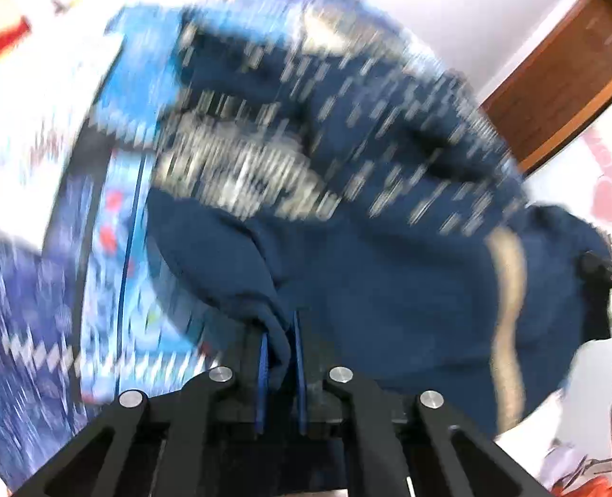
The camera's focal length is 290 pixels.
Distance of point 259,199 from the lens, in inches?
About 8.4 in.
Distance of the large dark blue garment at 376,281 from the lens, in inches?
About 6.5 in.
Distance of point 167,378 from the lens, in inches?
About 6.5 in.
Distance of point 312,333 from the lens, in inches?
About 3.7 in.
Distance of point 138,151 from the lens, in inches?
About 8.6 in.
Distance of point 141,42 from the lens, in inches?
About 9.7 in.
